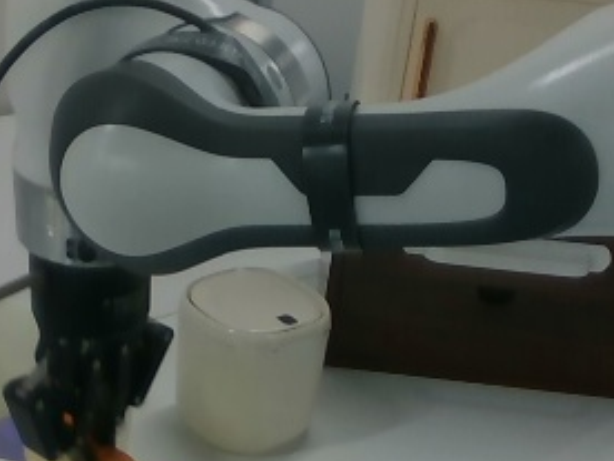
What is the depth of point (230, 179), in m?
0.615
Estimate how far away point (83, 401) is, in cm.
86.8
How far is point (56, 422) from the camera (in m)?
0.854
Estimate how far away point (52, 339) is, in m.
0.827
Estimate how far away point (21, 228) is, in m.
0.792
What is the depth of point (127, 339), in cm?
86.1
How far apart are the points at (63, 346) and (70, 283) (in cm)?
4.8
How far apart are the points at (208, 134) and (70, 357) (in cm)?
25.9
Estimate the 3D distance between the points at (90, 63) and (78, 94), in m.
0.079
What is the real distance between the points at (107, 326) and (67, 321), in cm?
2.4
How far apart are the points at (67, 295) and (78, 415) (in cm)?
11.2
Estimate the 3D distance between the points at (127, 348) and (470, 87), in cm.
33.5
